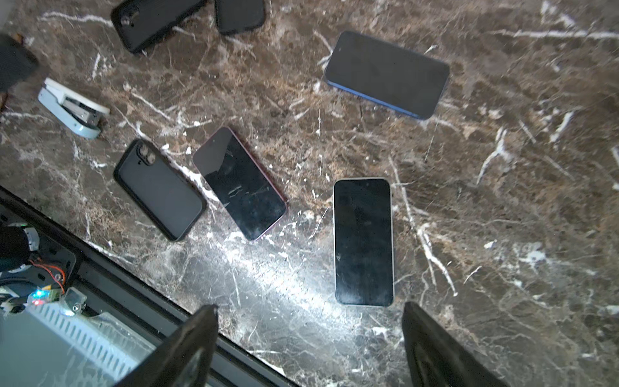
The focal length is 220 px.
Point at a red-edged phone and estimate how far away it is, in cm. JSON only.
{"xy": [239, 182], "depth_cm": 29.6}
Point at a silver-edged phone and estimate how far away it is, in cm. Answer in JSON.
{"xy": [363, 241], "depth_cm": 26.7}
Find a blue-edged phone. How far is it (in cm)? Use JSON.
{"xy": [387, 73], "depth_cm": 27.6}
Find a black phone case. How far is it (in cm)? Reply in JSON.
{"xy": [157, 189], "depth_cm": 32.3}
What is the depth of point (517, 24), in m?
0.27
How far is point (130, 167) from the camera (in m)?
0.33
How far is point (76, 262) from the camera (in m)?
0.33
